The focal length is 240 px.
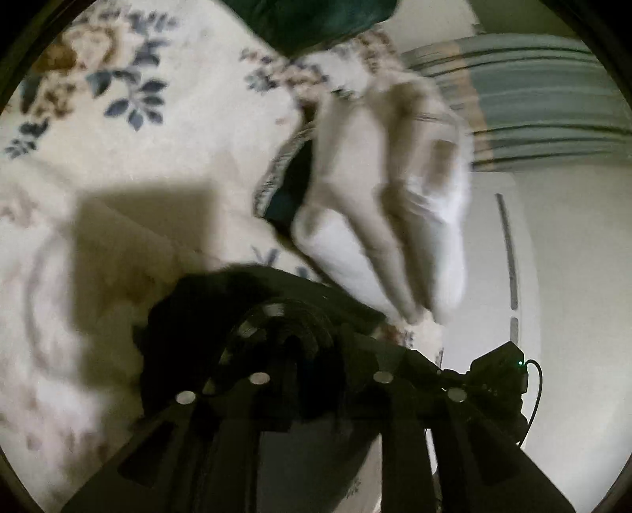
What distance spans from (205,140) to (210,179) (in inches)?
1.37

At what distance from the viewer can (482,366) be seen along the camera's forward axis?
0.447 ft

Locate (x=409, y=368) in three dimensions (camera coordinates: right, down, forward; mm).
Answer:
(53, 58, 124)

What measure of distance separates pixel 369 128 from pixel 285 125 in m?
0.117

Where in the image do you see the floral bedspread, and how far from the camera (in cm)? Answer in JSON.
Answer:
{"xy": [138, 166], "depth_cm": 11.9}

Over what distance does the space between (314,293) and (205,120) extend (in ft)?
0.597

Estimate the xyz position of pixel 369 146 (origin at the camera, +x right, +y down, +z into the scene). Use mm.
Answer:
(37, -87, 156)

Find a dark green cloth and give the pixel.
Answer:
[316,19]

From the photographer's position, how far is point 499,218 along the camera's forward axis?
983mm

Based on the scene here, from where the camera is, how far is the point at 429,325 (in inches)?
24.22

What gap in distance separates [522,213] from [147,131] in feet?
4.799

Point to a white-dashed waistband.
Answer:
(273,310)

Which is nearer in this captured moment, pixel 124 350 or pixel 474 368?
pixel 124 350

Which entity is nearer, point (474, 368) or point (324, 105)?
point (474, 368)

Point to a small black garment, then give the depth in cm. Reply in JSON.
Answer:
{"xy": [221, 315], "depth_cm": 16.3}

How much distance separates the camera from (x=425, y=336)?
58.4cm

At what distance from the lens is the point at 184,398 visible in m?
0.066

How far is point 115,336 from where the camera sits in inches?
4.21

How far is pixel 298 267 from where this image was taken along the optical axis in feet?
0.790

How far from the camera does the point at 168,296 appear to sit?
0.139m
